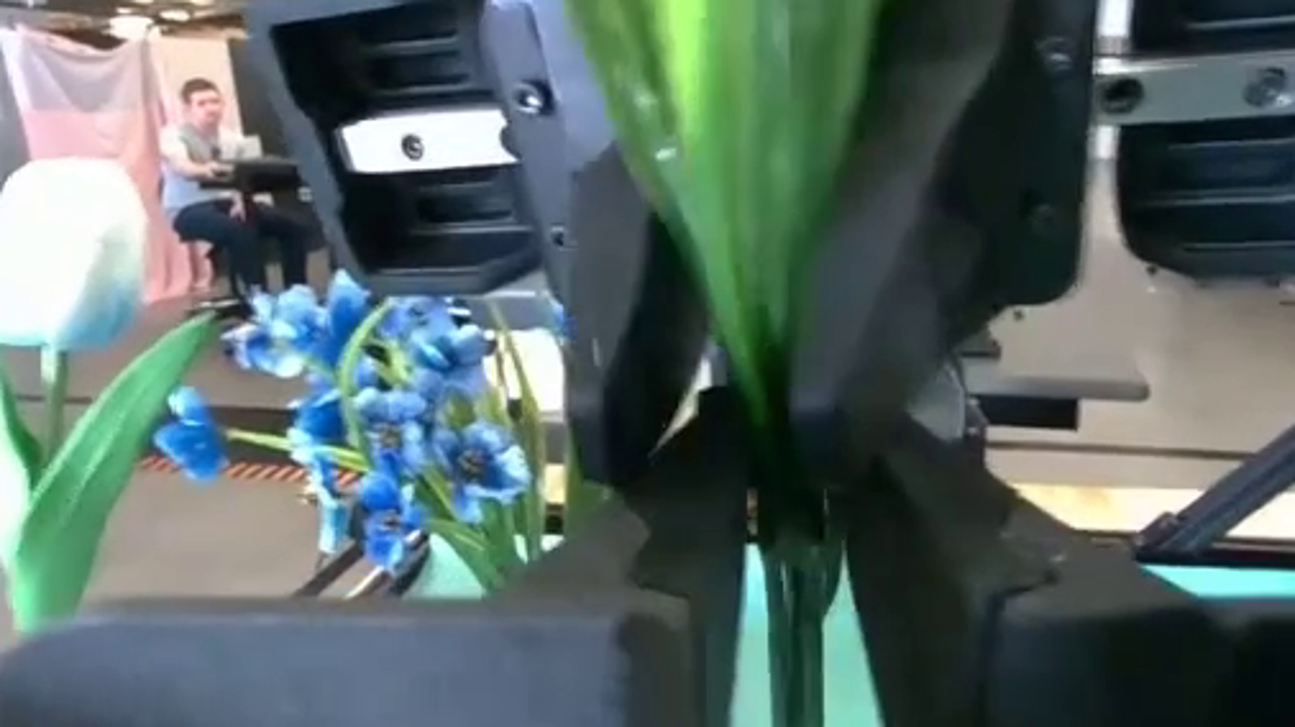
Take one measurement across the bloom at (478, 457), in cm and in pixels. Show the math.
Physical span ≈ 2.6 cm
Opposite edges: (467, 426), (495, 500)
Span in the image = sqrt((495 - 467)^2 + (500 - 426)^2) = 79 px
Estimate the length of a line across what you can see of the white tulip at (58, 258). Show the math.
Physical span ≈ 4.7 cm
Opposite edges: (58, 159), (58, 349)
Span in the image = 349 - 159 = 190 px
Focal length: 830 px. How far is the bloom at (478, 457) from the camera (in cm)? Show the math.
Depth = focal length * physical span / span in the image = 830 * 2.6 / 79 = 27.3 cm
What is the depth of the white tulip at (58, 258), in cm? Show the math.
Depth = focal length * physical span / span in the image = 830 * 4.7 / 190 = 20.5 cm
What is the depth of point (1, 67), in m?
4.521
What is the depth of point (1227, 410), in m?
2.860
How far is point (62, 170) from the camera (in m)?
0.202
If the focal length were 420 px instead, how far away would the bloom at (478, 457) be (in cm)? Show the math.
Depth = focal length * physical span / span in the image = 420 * 2.6 / 79 = 13.8 cm
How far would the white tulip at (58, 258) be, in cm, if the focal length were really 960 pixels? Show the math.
Depth = focal length * physical span / span in the image = 960 * 4.7 / 190 = 23.7 cm
